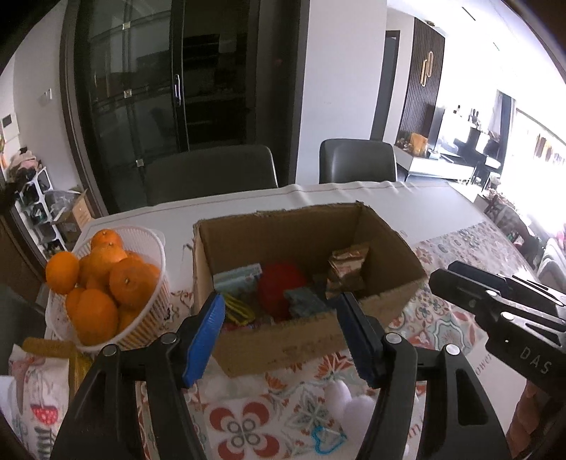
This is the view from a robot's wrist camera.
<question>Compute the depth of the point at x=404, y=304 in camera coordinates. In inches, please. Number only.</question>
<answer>8.6</answer>
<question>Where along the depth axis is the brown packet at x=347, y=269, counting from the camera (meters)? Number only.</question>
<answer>0.285</answer>
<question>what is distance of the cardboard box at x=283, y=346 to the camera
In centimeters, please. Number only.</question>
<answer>18.6</answer>
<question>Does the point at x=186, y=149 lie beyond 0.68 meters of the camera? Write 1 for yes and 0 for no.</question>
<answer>1</answer>
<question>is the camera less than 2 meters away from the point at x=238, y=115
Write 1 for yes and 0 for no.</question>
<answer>1</answer>
